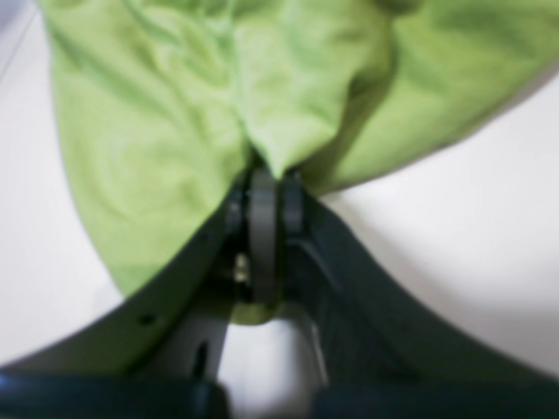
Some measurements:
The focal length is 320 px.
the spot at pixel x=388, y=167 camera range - 103 mm
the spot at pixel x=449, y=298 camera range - 100 mm
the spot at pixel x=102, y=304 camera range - 139 mm
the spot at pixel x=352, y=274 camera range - 69 mm
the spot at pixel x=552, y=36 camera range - 93 mm
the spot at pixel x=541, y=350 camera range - 93 mm
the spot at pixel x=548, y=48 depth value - 93 mm
